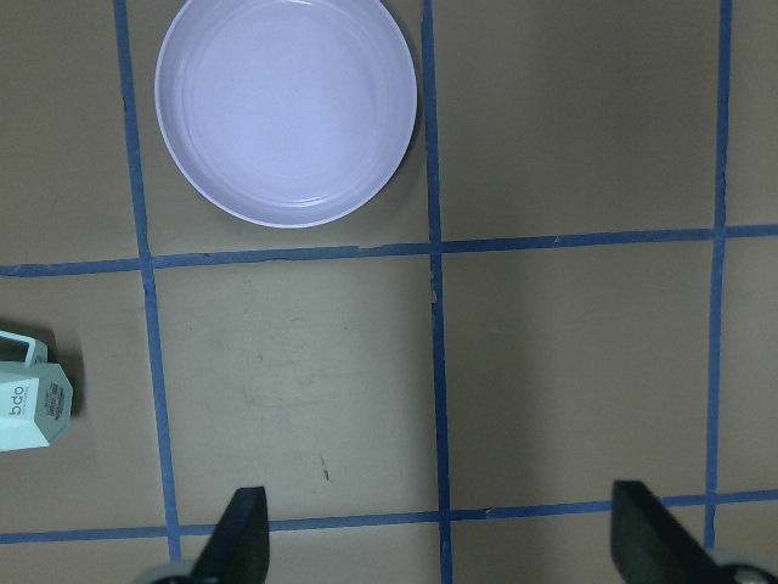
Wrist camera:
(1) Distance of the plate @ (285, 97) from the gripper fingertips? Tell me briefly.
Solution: 0.374 m from the fingertips.
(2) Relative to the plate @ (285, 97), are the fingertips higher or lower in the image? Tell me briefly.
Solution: In the image, the fingertips appear lower than the plate @ (285, 97).
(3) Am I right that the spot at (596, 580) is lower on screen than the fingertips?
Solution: Yes.
